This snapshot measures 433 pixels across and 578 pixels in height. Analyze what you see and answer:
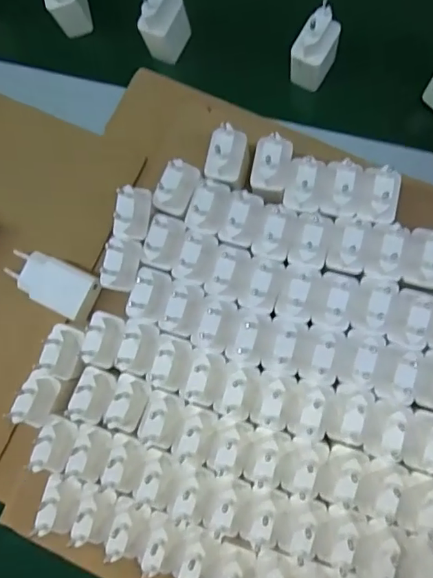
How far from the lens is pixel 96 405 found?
373 mm

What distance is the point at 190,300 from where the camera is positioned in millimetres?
375

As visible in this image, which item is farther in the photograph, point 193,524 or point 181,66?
point 181,66

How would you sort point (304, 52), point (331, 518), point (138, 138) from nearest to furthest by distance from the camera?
point (331, 518)
point (304, 52)
point (138, 138)

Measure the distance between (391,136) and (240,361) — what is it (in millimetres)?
261

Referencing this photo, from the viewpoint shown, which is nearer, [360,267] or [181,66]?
[360,267]

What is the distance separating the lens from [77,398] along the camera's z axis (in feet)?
1.18

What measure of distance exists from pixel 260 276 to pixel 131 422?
0.14 m

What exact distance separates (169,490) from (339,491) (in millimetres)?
121

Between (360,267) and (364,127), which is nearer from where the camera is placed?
(360,267)

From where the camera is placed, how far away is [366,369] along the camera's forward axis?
336 mm

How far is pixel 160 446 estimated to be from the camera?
368 mm

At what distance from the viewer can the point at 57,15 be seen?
0.45m

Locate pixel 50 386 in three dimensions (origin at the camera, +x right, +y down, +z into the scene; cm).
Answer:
(-12.5, 7.3, 37.8)

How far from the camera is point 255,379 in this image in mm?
366

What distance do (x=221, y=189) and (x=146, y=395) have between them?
16.4 centimetres

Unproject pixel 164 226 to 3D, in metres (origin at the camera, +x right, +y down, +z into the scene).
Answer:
(-0.038, -0.045, 0.364)

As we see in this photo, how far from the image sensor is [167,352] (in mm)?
355

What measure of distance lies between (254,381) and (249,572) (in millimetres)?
132

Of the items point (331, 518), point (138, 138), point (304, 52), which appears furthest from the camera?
point (138, 138)

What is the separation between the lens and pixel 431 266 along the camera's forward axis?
0.34 meters

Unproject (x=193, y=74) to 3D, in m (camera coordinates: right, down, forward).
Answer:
(-0.022, -0.201, 0.464)

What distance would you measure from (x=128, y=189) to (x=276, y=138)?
113 millimetres
